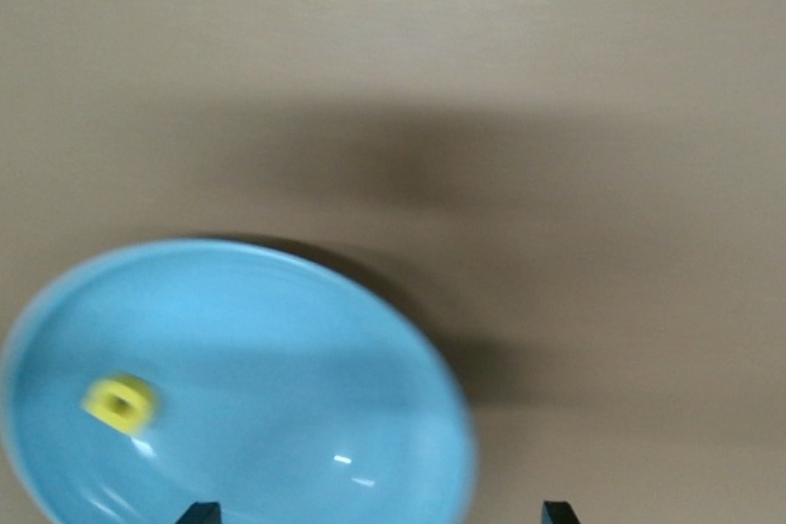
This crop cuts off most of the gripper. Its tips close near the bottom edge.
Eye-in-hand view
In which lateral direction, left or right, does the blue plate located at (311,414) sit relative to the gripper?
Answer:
left
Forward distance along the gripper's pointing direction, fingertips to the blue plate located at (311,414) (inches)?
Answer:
3.3 in
